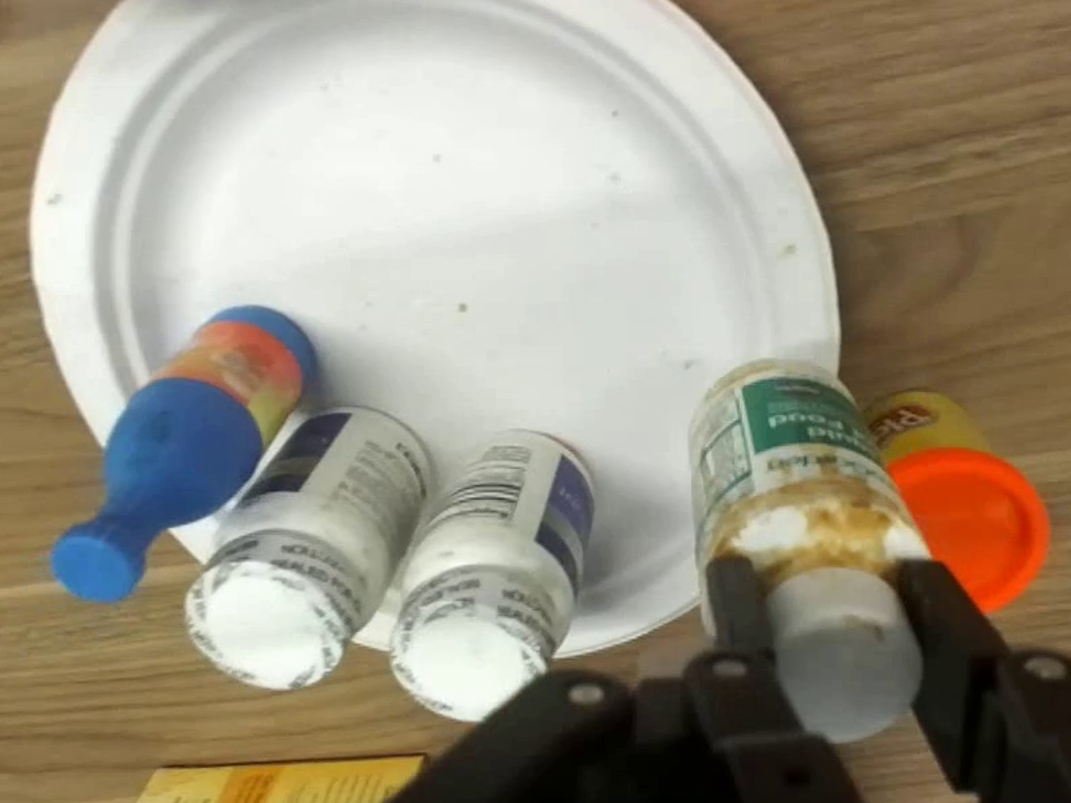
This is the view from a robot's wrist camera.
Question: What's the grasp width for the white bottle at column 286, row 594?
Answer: 4.3 cm.

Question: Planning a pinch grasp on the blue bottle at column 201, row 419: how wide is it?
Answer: 3.2 cm.

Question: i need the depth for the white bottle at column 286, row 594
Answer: 23.8 cm.

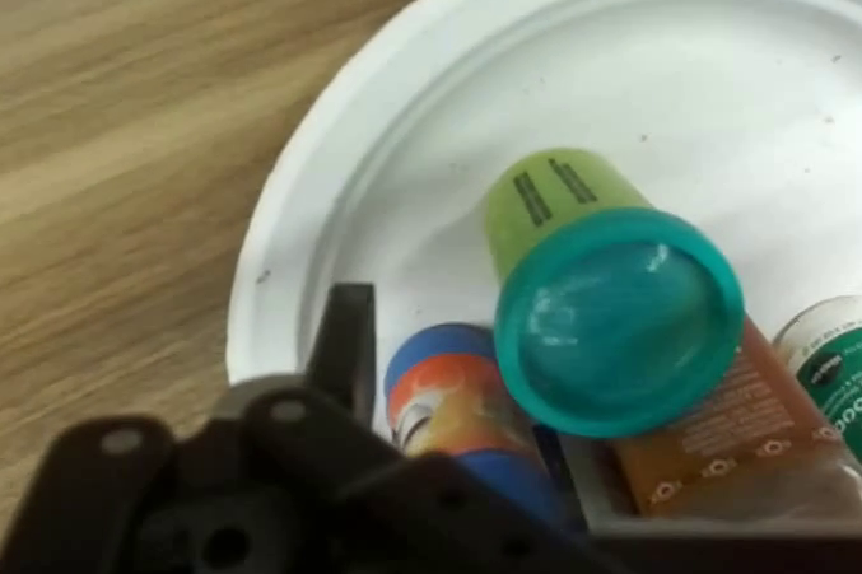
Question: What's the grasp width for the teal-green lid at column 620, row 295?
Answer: 5.0 cm.

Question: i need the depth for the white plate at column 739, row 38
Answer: 22.1 cm.

